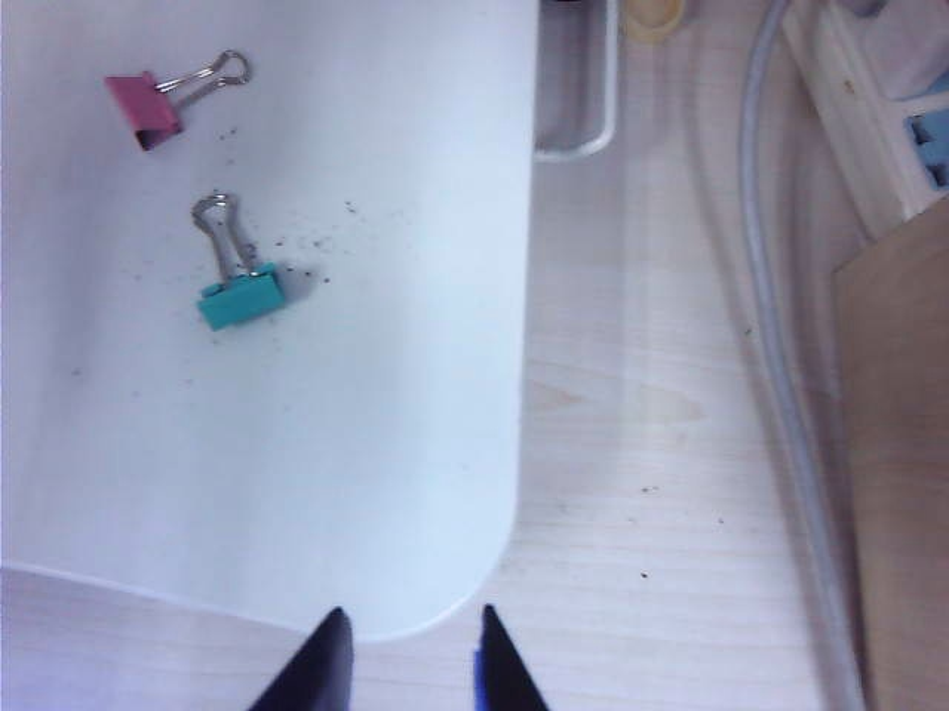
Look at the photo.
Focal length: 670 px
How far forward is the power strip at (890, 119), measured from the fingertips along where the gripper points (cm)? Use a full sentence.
Only counting the approach direction, the power strip at (890, 119) is forward of the fingertip plane by 23.6 centimeters.
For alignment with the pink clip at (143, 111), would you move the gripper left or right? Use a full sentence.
With respect to the fingers, the pink clip at (143, 111) is located on the left.
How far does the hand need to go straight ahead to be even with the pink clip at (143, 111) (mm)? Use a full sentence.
Moving straight along its axis, the tool tip reaches the level of the pink clip at (143, 111) after 184 millimeters.
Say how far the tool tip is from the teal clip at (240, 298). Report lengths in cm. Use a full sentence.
The straight-line distance between the gripper tips and the teal clip at (240, 298) is 15.4 centimeters.
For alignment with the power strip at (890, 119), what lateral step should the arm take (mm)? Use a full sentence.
The lateral offset of the power strip at (890, 119) from the gripper fingertips is 176 millimeters right.
